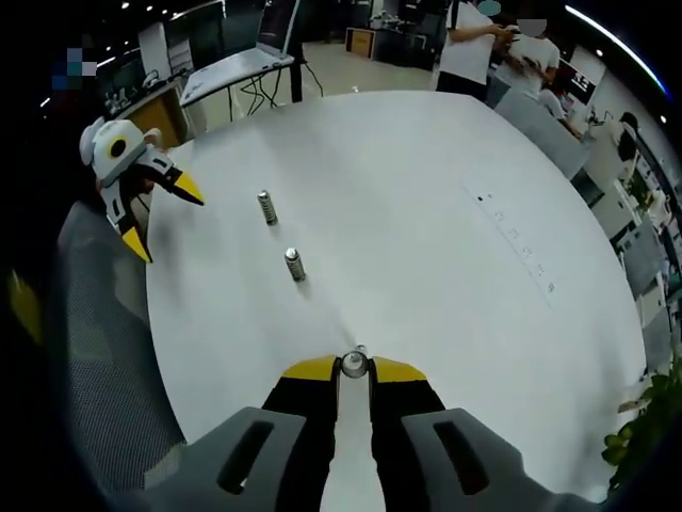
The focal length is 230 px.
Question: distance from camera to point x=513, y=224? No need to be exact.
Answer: Approximately 34 cm.

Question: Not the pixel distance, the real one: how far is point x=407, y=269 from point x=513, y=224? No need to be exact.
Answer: approx 26 cm

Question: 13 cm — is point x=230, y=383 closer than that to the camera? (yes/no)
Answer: no

